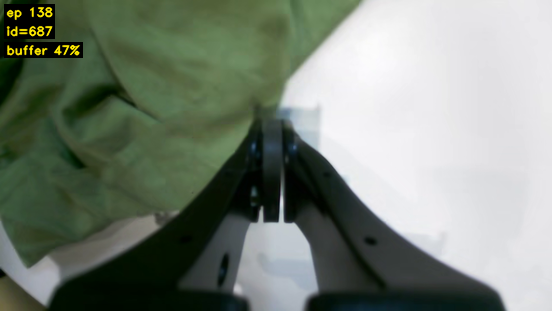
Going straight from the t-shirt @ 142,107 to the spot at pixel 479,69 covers 6.7 inches.
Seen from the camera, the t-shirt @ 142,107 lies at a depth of 5.2 inches.
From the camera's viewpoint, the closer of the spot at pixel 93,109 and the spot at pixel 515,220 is the spot at pixel 515,220.
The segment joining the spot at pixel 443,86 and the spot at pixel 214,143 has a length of 4.6 inches.
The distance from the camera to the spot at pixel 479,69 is 4.1 inches.
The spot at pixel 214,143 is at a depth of 5.2 inches.
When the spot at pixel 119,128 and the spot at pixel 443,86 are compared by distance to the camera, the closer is the spot at pixel 443,86.
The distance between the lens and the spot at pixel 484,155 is 4.5 inches.
